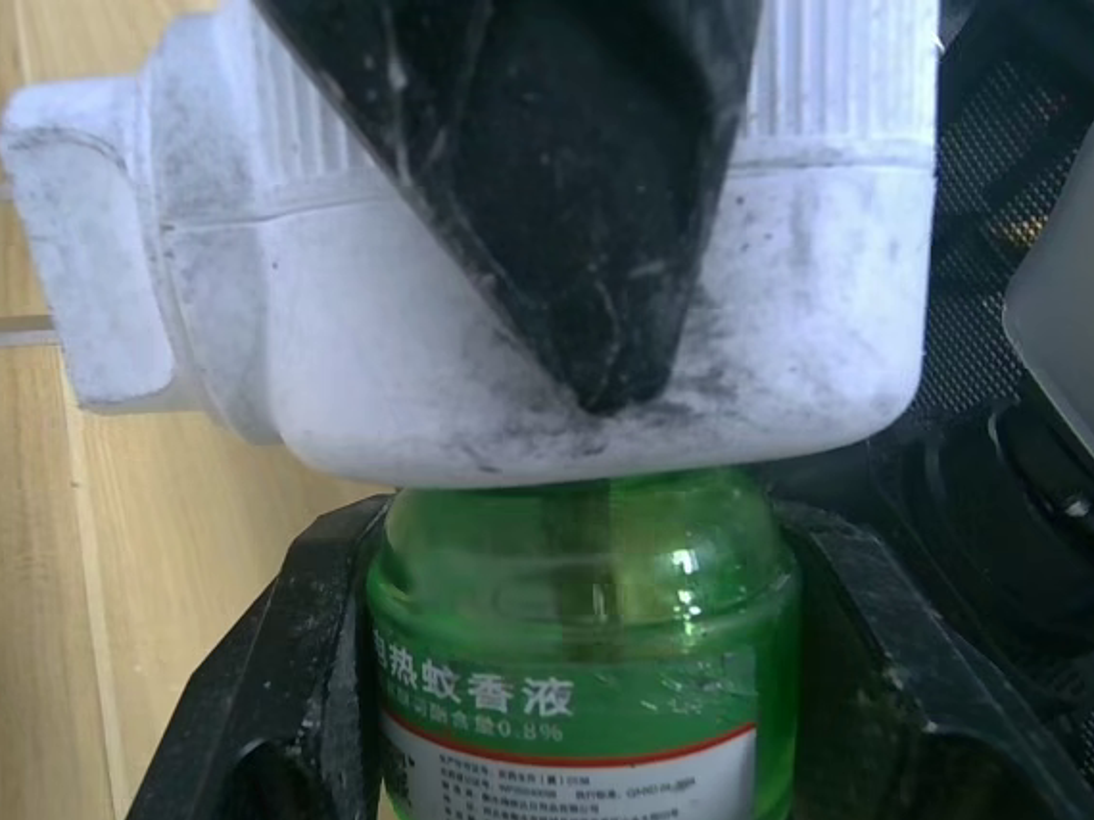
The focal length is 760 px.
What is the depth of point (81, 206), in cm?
6.2
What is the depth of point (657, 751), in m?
0.063
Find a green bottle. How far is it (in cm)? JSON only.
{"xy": [588, 642], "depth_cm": 6.1}
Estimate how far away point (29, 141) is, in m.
0.062
